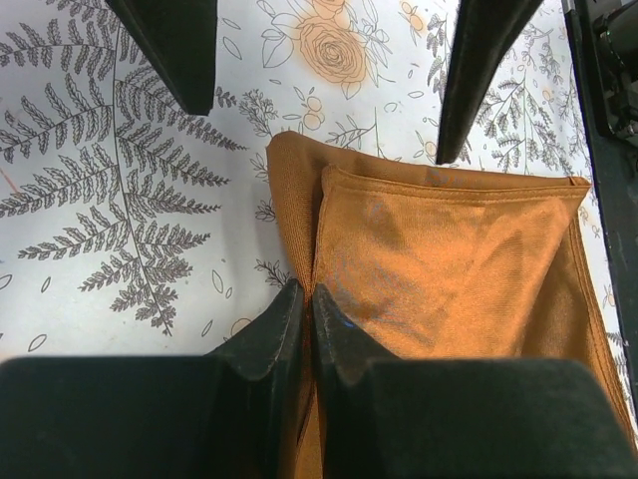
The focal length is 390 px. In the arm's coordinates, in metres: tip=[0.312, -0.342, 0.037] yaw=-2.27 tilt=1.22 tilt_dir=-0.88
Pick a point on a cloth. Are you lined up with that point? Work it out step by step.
Cloth: pixel (453, 263)
Where the gripper would land if lowered straight down: (299, 293)
Offset right in the image ~ 0.089 m
Offset up in the image ~ 0.024 m
Image right, in the arm's axes = (cos(yaw), sin(yaw)) = (cos(-2.27), sin(-2.27)) = (-0.644, -0.765)
Image up, in the arm's axes = (-sin(yaw), cos(yaw)) = (0.765, -0.644)
Move = offset right * image right + offset up * image up = 0.089 * (-0.644, -0.765) + 0.024 * (0.765, -0.644) = (-0.039, -0.084) m
Target = tip + move = (0.312, -0.342) + (-0.039, -0.084) = (0.273, -0.426) m
Length of the move = sqrt((-0.039)**2 + (-0.084)**2) = 0.093 m
Lined up (within 0.02 m)? 0.093 >= 0.02, so no
